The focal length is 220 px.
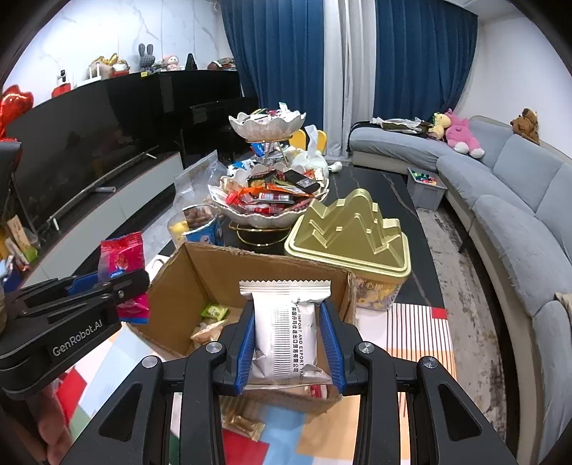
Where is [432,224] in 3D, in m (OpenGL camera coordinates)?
(0.980, 0.147, -1.276)

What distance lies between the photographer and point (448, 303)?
0.79 metres

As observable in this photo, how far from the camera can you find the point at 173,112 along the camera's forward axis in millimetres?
1315

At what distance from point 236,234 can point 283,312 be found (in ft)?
1.53

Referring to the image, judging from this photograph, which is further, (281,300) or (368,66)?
(368,66)

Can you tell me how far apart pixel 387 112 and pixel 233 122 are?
228.9cm

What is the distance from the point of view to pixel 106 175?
1087 mm

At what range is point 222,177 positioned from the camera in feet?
1.82

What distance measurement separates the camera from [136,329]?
0.599ft

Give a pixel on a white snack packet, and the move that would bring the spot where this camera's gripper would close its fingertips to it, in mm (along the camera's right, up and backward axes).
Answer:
(284, 322), offset (-3, -3, 21)

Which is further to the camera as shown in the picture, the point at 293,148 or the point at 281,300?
the point at 293,148

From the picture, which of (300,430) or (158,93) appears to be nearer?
(300,430)

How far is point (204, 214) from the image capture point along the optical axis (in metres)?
0.40

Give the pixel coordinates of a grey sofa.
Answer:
(518,200)

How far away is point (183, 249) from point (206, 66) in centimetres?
266.4

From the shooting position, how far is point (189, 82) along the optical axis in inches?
56.46

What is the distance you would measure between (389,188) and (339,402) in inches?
29.68

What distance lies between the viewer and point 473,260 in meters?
0.98

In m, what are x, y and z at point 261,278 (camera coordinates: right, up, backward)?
(-0.037, -0.043, -0.292)

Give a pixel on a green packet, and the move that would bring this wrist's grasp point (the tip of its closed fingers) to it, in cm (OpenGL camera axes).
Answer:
(215, 312), offset (-12.7, -7.5, -21.8)

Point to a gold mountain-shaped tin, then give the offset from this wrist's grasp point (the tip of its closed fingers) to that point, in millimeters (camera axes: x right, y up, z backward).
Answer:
(350,233), offset (89, 56, -186)

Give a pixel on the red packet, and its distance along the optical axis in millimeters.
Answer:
(122, 258), 131 millimeters
